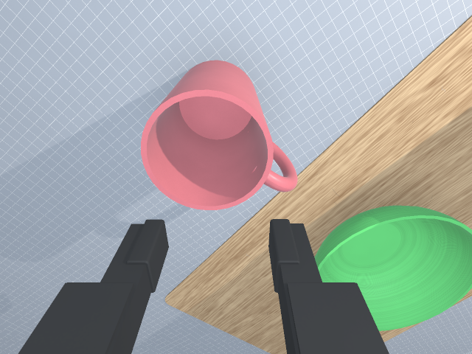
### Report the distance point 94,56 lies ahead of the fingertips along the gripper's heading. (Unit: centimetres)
Looks like 13.7 centimetres.

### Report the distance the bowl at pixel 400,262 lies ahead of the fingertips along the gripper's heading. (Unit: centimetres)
Looks like 13.7 centimetres.

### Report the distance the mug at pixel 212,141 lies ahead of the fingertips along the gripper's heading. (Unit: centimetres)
Looks like 13.1 centimetres.

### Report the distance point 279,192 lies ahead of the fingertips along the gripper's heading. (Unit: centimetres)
Looks like 14.1 centimetres.

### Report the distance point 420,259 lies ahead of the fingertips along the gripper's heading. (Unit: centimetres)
Looks like 13.1 centimetres.

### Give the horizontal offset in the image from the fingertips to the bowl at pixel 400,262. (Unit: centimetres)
20.1 centimetres to the right.

